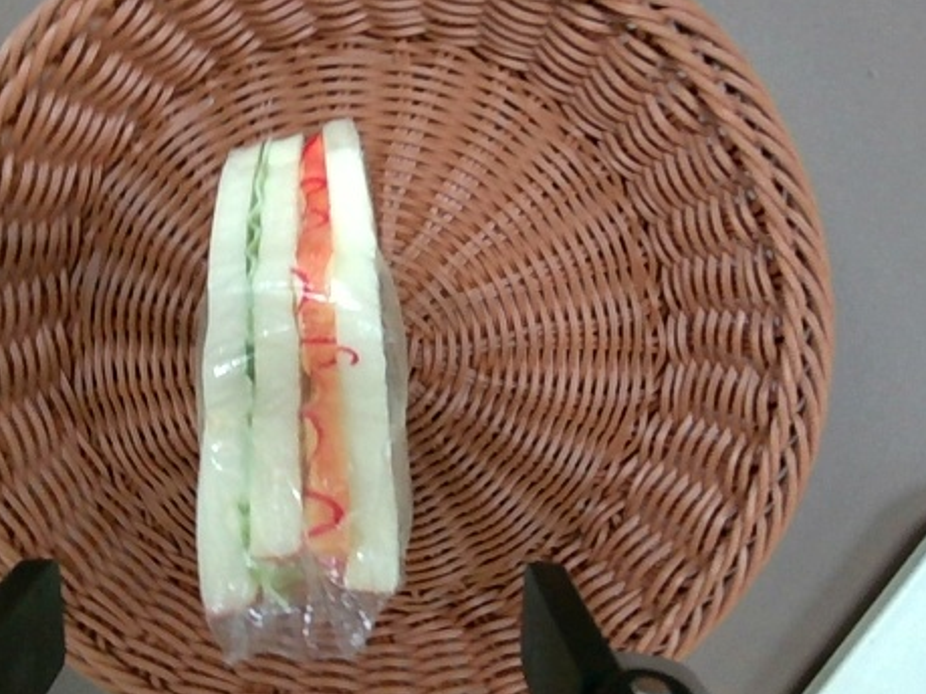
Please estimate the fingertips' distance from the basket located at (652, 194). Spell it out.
eighteen centimetres

